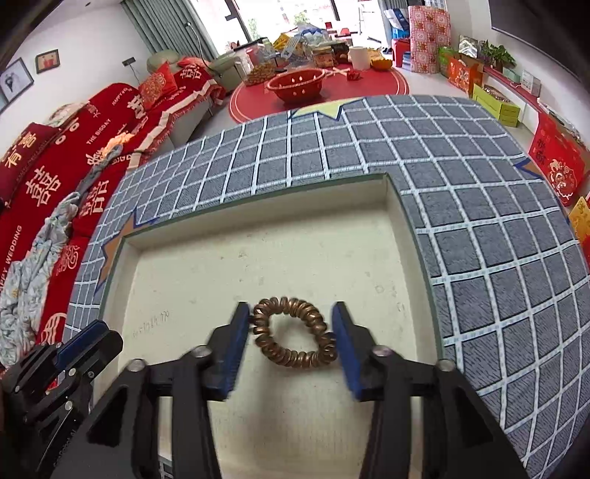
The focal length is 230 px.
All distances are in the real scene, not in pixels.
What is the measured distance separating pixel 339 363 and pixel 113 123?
2.078 metres

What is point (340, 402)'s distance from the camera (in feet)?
0.378

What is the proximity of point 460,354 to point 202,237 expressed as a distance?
23.7cm

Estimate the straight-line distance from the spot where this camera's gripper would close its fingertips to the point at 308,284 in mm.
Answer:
37

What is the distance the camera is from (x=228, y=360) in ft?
0.246

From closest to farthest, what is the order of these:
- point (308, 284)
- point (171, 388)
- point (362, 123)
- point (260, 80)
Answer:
point (171, 388), point (308, 284), point (362, 123), point (260, 80)

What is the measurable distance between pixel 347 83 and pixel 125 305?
0.810 meters

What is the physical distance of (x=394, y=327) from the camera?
0.426 ft

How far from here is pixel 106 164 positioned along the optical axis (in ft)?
2.834

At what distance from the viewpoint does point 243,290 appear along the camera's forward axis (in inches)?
6.83

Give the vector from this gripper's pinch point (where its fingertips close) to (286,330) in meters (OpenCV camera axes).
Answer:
(-0.003, 0.017, 0.018)

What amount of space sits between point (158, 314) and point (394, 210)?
225 millimetres

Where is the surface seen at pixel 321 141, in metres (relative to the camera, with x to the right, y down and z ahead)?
(0.039, -0.131, 0.246)

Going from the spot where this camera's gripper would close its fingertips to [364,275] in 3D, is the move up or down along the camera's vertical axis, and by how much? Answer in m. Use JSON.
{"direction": "up", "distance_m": 0.020}

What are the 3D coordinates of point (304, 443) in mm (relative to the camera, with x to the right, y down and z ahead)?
(10, 122, 106)

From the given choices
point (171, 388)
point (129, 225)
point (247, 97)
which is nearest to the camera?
point (171, 388)

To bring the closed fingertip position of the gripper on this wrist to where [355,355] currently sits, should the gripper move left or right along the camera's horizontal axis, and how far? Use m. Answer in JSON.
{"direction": "right", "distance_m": 0.024}

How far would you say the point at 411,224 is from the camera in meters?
0.125

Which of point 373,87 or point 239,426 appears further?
point 373,87

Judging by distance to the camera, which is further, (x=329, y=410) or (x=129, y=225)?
(x=129, y=225)

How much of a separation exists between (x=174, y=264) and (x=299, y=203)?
0.139 m

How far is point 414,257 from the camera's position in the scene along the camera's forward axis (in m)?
0.125

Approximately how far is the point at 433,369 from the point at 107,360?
184mm

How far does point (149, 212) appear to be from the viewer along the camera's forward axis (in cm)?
28.8

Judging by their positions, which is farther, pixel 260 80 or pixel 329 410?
pixel 260 80

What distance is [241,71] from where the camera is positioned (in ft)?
5.572

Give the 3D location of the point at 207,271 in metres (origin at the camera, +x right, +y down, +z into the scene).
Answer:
(-0.073, 0.018, 0.193)
